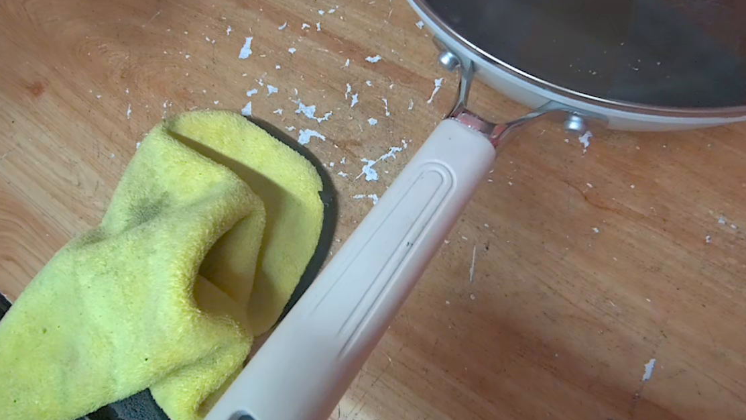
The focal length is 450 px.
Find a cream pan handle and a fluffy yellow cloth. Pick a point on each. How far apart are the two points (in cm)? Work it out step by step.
Cream pan handle: at (287, 390), depth: about 14.4 cm
Fluffy yellow cloth: at (148, 306), depth: about 21.6 cm
Offset across the image: about 8.1 cm
Depth offset = 21.6 - 14.4 = 7.2 cm
Distance = sqrt(offset across the image^2 + depth offset^2) = sqrt(8.1^2 + 7.2^2) = 10.8 cm
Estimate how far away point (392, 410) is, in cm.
24.8
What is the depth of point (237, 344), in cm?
22.4
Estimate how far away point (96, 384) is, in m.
0.23
